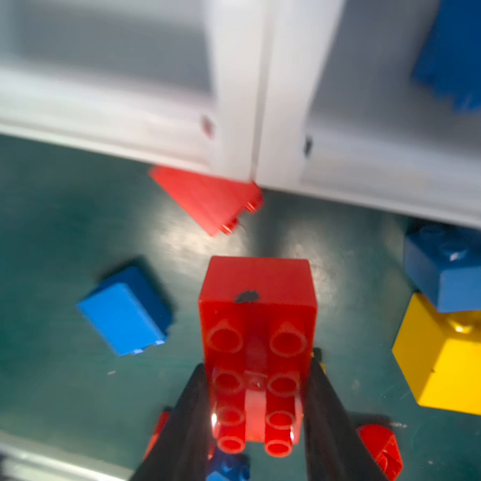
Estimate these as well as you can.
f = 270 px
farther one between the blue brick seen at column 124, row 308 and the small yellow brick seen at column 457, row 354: The blue brick
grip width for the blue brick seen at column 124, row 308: 3.7 cm
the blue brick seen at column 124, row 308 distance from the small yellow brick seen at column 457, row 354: 16.5 cm
